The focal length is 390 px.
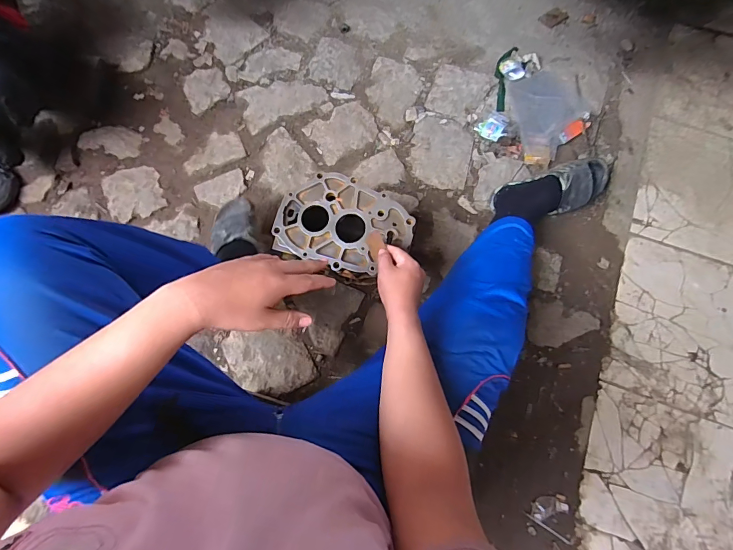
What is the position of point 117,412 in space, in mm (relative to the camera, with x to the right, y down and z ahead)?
(-247, 136, 390)

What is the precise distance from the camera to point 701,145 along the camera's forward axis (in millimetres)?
1084

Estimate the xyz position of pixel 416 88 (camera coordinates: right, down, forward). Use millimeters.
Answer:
(154, -571, 1201)

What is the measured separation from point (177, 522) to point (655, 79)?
154.0 centimetres

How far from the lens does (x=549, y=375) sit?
0.923 meters

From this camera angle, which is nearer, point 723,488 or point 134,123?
point 723,488

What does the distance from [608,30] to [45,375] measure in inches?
61.94

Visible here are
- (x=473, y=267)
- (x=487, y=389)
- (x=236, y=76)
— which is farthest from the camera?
(x=236, y=76)

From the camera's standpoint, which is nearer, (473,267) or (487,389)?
(487,389)

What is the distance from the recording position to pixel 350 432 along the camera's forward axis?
530mm

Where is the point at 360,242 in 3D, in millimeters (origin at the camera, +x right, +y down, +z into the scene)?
(-12, -66, 787)

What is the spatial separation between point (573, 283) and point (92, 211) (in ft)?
4.288

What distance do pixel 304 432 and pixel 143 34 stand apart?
1.469 meters

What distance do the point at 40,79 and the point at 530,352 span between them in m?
1.586

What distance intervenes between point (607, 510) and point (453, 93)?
113.0 centimetres

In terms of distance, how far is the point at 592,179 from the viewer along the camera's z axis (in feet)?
3.194

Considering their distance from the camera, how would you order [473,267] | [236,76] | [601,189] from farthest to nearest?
1. [236,76]
2. [601,189]
3. [473,267]

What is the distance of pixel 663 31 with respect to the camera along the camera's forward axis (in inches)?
47.53

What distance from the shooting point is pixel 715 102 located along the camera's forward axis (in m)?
1.126

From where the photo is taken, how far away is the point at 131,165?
3.858 ft

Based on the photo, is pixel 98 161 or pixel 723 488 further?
pixel 98 161

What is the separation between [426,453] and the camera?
474 millimetres

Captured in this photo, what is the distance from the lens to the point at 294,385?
925mm
